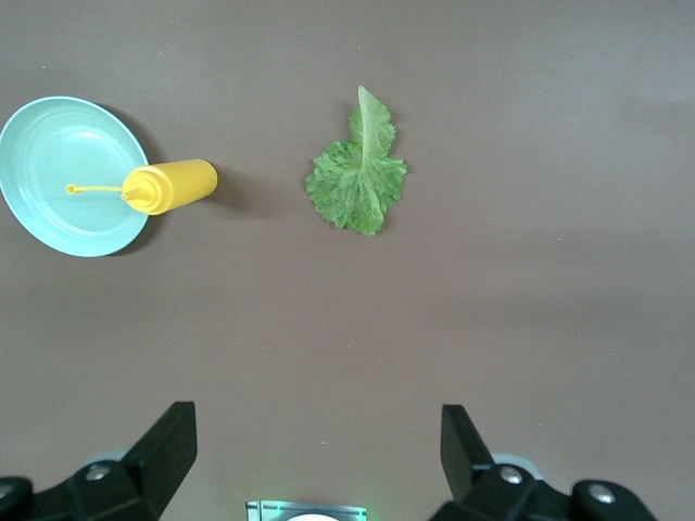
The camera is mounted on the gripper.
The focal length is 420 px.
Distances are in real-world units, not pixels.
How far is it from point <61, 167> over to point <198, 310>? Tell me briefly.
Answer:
It's about 0.254 meters.
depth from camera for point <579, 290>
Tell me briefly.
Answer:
That's 0.558 meters.
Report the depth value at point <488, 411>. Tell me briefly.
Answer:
Looks like 0.616 meters.
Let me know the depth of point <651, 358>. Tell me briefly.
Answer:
Somewhere near 0.580 meters.
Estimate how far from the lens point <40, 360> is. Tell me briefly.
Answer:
0.628 meters.
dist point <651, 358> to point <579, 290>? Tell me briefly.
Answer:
roughly 0.151 meters
